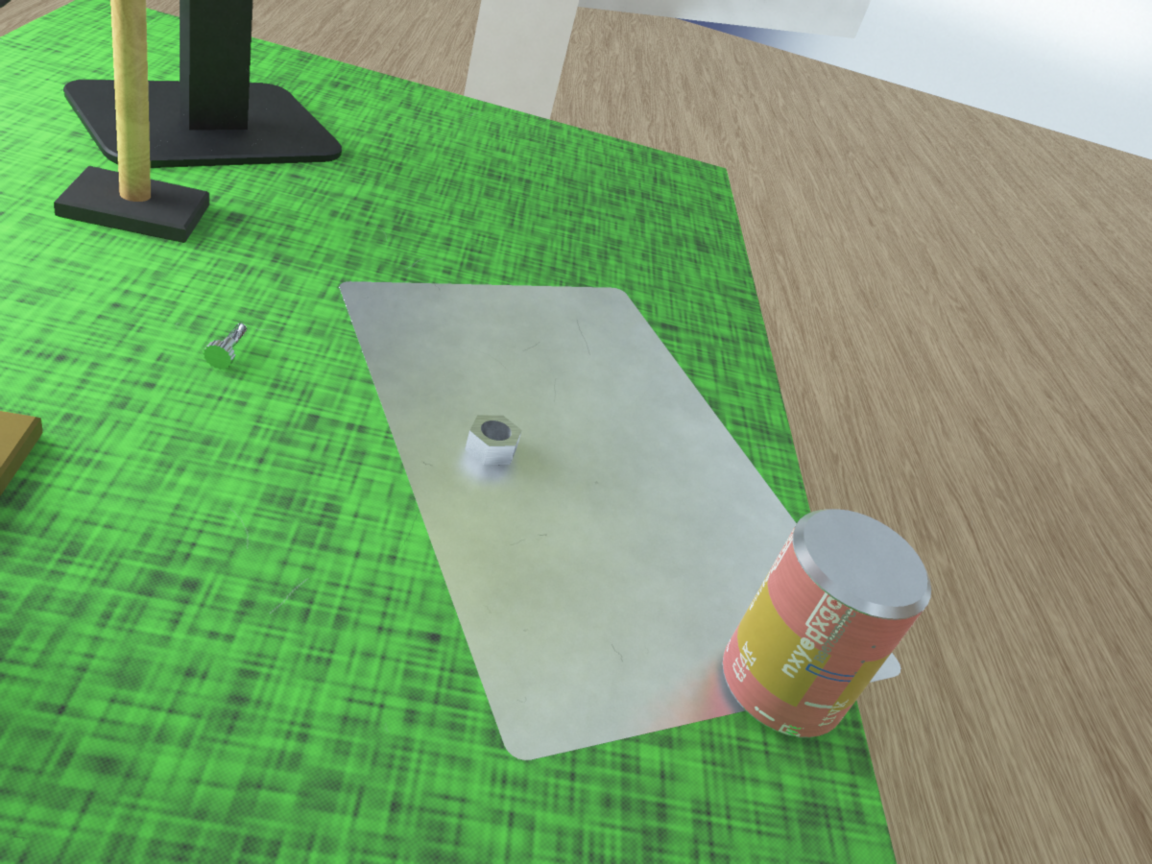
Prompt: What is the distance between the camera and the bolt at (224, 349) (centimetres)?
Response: 60.5 cm

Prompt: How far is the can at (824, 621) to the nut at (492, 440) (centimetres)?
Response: 25.2 cm

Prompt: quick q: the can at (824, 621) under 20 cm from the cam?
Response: nope

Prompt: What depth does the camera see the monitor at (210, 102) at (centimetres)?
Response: 84.6 cm

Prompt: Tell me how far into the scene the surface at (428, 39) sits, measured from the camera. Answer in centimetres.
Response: 336.3 cm

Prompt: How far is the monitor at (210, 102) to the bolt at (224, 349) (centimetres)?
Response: 36.4 cm

